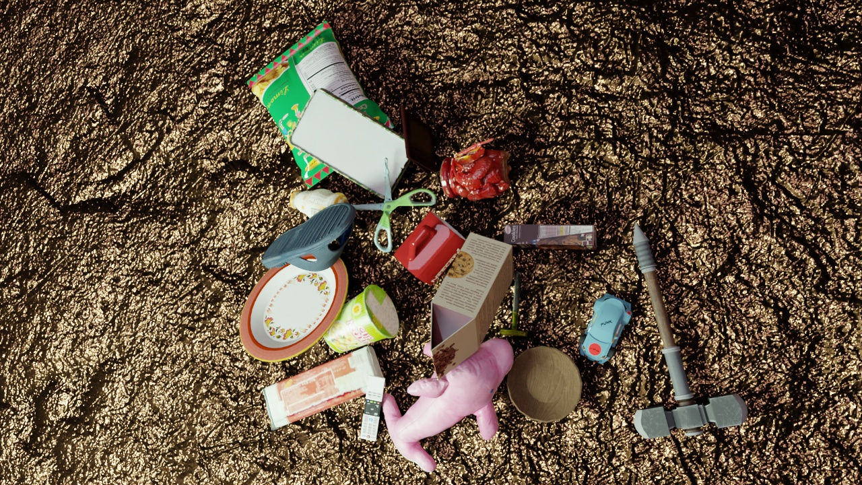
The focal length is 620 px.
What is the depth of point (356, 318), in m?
1.019
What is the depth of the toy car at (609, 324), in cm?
96.2
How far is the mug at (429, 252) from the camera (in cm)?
102.9
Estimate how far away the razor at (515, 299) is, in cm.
101.6
